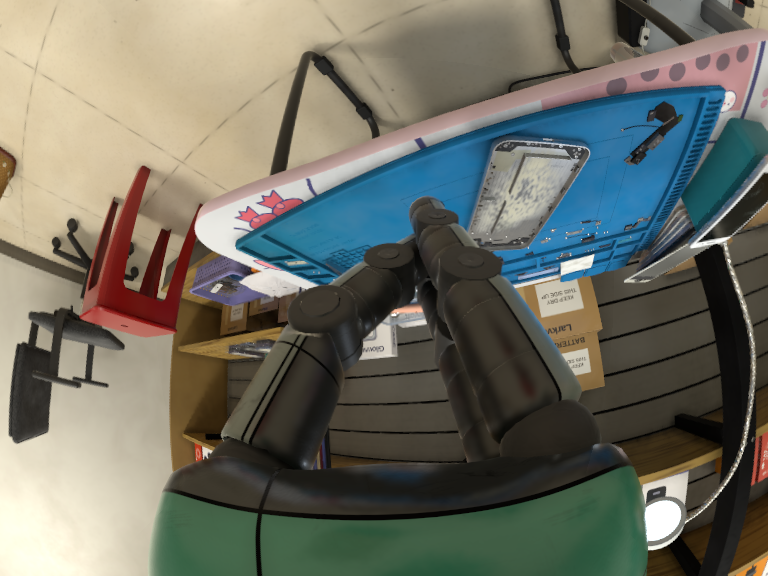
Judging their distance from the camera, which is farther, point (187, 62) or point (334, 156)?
point (187, 62)

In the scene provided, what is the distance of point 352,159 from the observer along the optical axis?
0.597 feet

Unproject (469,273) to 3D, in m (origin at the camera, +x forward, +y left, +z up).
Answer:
(0.072, -0.022, 0.004)

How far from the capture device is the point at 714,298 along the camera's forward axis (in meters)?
0.295

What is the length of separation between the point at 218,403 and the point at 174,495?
167.7 cm

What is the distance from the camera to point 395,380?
0.943m

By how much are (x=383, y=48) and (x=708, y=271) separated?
77.1 centimetres

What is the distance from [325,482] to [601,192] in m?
0.288

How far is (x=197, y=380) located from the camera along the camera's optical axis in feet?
4.133

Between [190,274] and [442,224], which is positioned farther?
[190,274]

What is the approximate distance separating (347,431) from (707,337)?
1252 mm

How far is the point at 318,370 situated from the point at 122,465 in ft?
7.300

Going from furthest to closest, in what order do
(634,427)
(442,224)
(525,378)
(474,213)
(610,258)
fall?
1. (634,427)
2. (610,258)
3. (474,213)
4. (442,224)
5. (525,378)

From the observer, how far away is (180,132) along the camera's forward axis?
1.799 ft

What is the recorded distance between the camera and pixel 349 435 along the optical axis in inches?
38.03

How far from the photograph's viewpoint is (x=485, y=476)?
32 millimetres

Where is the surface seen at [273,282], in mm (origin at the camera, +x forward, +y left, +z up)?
(834, 331, 16)

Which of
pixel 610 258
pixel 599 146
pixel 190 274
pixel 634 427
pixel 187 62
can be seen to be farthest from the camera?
pixel 190 274

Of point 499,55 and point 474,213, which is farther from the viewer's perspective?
point 499,55

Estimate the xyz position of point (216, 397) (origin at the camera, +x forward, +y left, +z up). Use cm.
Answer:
(133.1, 90.8, -59.4)

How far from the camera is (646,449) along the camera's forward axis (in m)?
0.418

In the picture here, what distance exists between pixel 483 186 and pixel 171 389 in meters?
1.555

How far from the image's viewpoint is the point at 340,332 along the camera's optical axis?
3.08 inches
